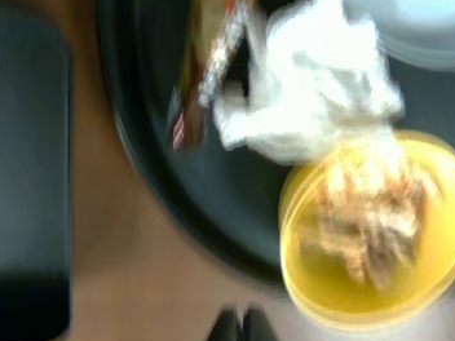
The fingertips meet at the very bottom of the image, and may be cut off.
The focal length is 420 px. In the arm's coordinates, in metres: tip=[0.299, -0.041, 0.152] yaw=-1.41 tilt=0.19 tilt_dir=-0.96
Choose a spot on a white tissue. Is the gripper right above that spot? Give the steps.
White tissue: at (325, 100)
Spot straight below the gripper: (200, 141)
Error right in the picture: about 0.060 m
Error up in the picture: about 0.027 m
Picture right, in the arm's axes = (cos(yaw), sin(yaw)) = (cos(-1.41), sin(-1.41)) = (0.160, -0.987)
Picture up, in the arm's axes = (-sin(yaw), cos(yaw)) = (0.987, 0.160)
Move = error right * picture right + error up * picture up = 0.060 * (0.160, -0.987) + 0.027 * (0.987, 0.160) = (0.036, -0.055) m
Goal = tip + move = (0.299, -0.041) + (0.036, -0.055) = (0.335, -0.096) m
Length of the move = sqrt(0.036^2 + (-0.055)^2) = 0.066 m
Lined up (within 0.02 m)? 0.066 >= 0.02, so no
